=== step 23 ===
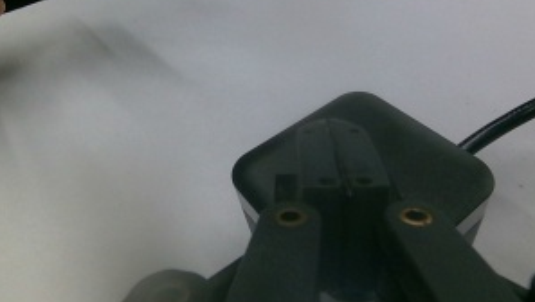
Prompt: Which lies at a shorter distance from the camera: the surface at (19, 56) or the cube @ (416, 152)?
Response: The cube @ (416, 152).

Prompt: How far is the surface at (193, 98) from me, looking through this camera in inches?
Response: 9.8 in.

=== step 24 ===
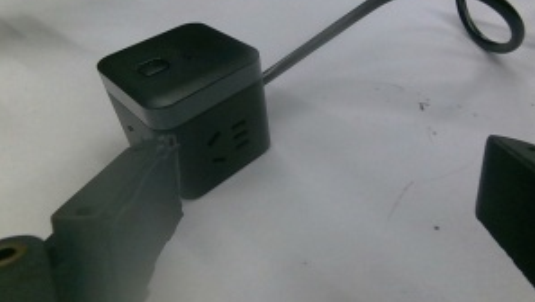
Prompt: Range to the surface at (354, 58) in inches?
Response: 10.7 in.

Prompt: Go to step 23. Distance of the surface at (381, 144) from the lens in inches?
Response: 4.6 in.

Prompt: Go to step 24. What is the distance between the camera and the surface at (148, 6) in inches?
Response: 15.0 in.

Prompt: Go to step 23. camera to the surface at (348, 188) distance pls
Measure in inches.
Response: 3.0 in.

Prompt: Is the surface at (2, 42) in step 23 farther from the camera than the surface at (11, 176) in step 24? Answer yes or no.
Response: Yes.

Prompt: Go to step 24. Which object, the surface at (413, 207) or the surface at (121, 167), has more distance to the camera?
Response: The surface at (413, 207).

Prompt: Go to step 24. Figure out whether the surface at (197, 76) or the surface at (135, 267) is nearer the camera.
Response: The surface at (135, 267).

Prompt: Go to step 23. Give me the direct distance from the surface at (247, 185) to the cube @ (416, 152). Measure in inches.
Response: 2.1 in.

